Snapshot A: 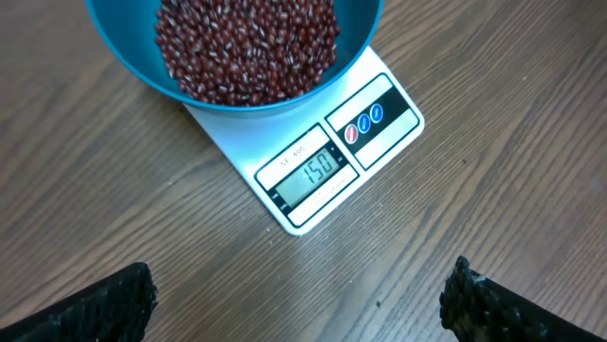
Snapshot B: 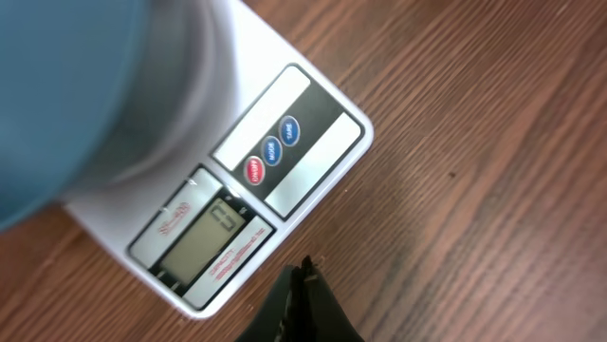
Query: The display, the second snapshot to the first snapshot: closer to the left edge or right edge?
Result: Right edge
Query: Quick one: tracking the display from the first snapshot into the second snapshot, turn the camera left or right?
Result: Left
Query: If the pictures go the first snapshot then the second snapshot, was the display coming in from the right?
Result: Yes
